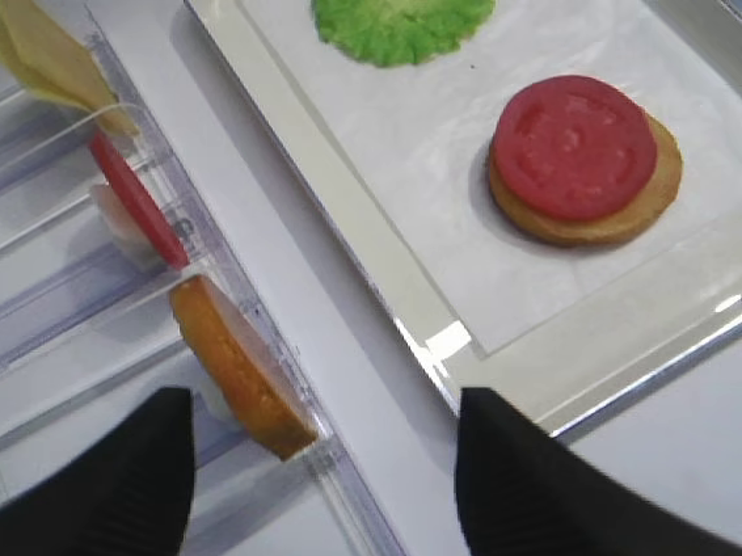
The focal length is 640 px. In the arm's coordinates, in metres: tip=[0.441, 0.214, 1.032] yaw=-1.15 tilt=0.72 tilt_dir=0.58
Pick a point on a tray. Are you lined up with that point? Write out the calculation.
Tray: at (661, 314)
Where the gripper would land if lowered vertically: (382, 480)
Offset right in the picture ~ 0.145 m
Offset up in the picture ~ 0.081 m
Picture right, in the arm's axes = (cos(yaw), sin(yaw)) = (cos(-1.15), sin(-1.15)) = (0.408, -0.913)
Picture up, in the arm's axes = (-sin(yaw), cos(yaw)) = (0.913, 0.408)
Move = offset right * picture right + offset up * picture up = 0.145 * (0.408, -0.913) + 0.081 * (0.913, 0.408) = (0.133, -0.099) m
New position = tip + move = (0.441, 0.214) + (0.133, -0.099) = (0.574, 0.115) m
Length of the move = sqrt(0.133**2 + (-0.099)**2) = 0.166 m
Lined up (within 0.02 m)? 0.166 >= 0.02, so no
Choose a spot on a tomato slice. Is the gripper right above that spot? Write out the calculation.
Tomato slice: at (574, 140)
Where the gripper would land if lowered vertically: (382, 480)
Offset right in the picture ~ 0.109 m
Offset up in the picture ~ 0.172 m
Picture right, in the arm's axes = (cos(yaw), sin(yaw)) = (cos(-1.15), sin(-1.15)) = (0.408, -0.913)
Picture up, in the arm's axes = (-sin(yaw), cos(yaw)) = (0.913, 0.408)
Move = offset right * picture right + offset up * picture up = 0.109 * (0.408, -0.913) + 0.172 * (0.913, 0.408) = (0.202, -0.029) m
New position = tip + move = (0.441, 0.214) + (0.202, -0.029) = (0.643, 0.185) m
Length of the move = sqrt(0.202**2 + (-0.029)**2) = 0.204 m
Lined up (within 0.02 m)? 0.204 >= 0.02, so no
